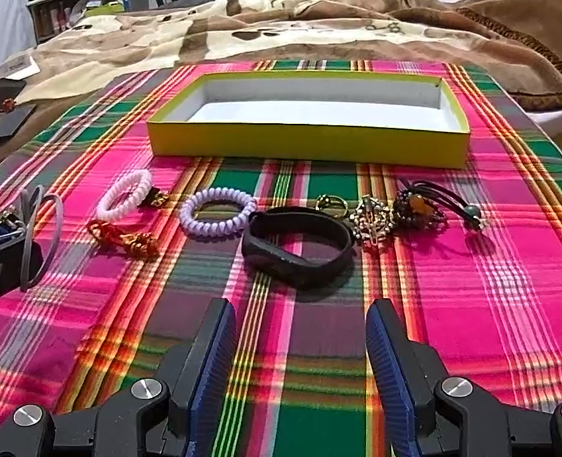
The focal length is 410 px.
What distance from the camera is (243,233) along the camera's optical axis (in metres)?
0.244

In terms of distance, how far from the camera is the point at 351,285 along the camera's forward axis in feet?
0.736

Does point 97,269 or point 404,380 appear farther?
point 97,269

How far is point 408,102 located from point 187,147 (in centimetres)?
24.7

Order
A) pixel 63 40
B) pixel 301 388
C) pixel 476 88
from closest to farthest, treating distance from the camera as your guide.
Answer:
pixel 301 388 < pixel 476 88 < pixel 63 40

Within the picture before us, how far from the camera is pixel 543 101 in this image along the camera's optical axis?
2.204 ft

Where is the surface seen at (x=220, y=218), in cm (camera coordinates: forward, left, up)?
(28.3, 4.2, 0.7)

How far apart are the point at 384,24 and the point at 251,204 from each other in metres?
1.007

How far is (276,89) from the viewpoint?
45.4cm

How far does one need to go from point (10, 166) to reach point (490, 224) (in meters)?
0.471

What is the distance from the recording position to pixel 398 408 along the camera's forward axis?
0.265 ft

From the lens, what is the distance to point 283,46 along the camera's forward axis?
0.865 meters

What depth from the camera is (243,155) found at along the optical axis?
0.347m

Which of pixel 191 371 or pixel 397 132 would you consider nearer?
pixel 191 371

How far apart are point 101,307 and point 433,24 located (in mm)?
1220

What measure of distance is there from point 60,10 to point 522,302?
115.61 inches

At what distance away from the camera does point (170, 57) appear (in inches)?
35.05

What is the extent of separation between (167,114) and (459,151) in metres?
0.275

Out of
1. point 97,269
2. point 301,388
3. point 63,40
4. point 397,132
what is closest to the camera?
point 301,388

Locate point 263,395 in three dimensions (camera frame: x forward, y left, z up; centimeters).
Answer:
(17.3, 0.8, -7.5)

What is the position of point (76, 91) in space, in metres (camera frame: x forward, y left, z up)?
(0.776, 0.451, 0.292)

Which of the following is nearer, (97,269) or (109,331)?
(109,331)

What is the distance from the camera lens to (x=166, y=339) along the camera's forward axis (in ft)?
0.659
